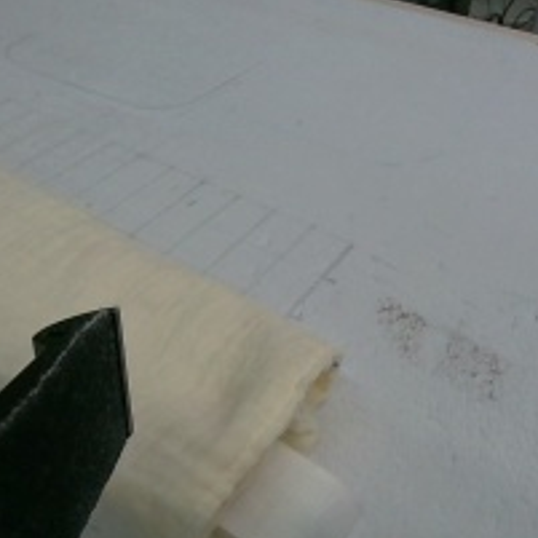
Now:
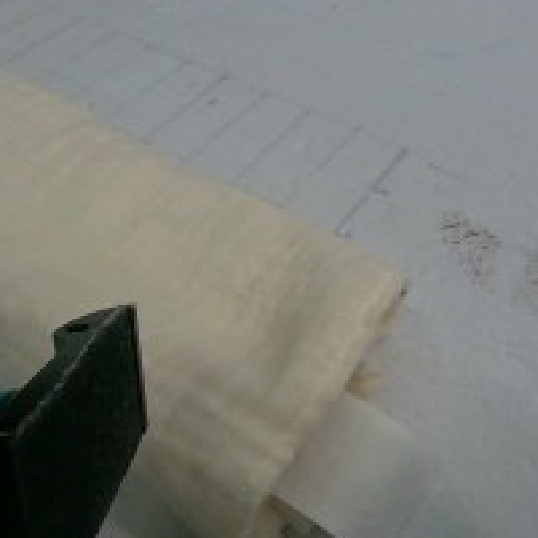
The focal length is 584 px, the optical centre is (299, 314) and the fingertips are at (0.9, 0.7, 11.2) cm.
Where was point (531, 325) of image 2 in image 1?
[448, 392]
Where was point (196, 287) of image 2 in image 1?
[166, 359]
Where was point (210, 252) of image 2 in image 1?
[179, 331]
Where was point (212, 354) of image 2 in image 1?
[175, 412]
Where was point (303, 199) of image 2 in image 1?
[263, 287]
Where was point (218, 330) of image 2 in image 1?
[180, 393]
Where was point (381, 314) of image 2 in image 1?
[312, 381]
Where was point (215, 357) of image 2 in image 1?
[177, 414]
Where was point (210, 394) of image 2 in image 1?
[170, 442]
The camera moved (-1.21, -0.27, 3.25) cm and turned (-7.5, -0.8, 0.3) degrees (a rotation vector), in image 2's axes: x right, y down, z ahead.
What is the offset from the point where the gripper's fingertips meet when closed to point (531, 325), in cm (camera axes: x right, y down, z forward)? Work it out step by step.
Match in image 1: (448, 392)
Lens distortion: small
Without the rotation = (448, 392) rotated by (7.5, 0.8, -0.3) degrees = (456, 314)
Disparity in x = 456 - 531 = -75 px
Pixels from centre = 456 - 299 = 157 px
Depth = (focal length × move right - pixels from centre × move ahead) / disparity = (584 × (-1.21) - 157 × 3.25) / (-75) = (-706.64 - 510.25) / (-75) = -1216.89 / (-75) = 16.2 cm
Right of the camera = (x - centre x) × depth / focal length = (531 - 299) × 16.2 / 584 = 6.4 cm
Down from the camera = (y - centre y) × depth / focal length = (325 - 314) × 16.2 / 584 = 0.3 cm
Offset = (right, down, depth) - fingertips = (6.4, 0.3, 16.2) - (0.9, 0.7, 11.2) = (5.5, -0.4, 5.0) cm
Would the fingertips close on that exact spot? no
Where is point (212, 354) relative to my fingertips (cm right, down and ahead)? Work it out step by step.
Match in image 1: (175, 412)
Lens distortion: small
Without the rotation = (175, 412) rotated by (7.5, 0.8, -0.3) degrees = (185, 335)
Disparity in x = 185 - 212 = -27 px
Pixels from centre = 185 - 299 = -114 px
Depth = (focal length × move right - pixels from centre × move ahead) / disparity = (584 × (-1.21) - (-114) × 3.25) / (-27) = (-706.64 - (-370.5)) / (-27) = -336.14 / (-27) = 12.4 cm
Right of the camera = (x - centre x) × depth / focal length = (212 - 299) × 12.4 / 584 = -1.8 cm
Down from the camera = (y - centre y) × depth / focal length = (354 - 314) × 12.4 / 584 = 0.8 cm
Offset = (right, down, depth) - fingertips = (-1.8, 0.8, 12.4) - (0.9, 0.7, 11.2) = (-2.7, 0.1, 1.2) cm
Would the fingertips close on that exact spot? maybe
